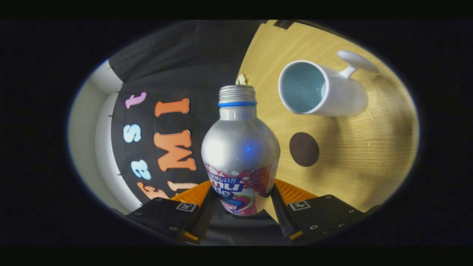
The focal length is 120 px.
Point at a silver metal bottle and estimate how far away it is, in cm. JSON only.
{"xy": [240, 144], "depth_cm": 7.8}
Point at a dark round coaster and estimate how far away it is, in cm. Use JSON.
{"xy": [303, 144], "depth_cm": 21.3}
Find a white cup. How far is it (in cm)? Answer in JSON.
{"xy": [319, 89], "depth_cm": 13.0}
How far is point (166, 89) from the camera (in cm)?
65.9
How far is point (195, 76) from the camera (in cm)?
69.2
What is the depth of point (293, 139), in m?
0.24
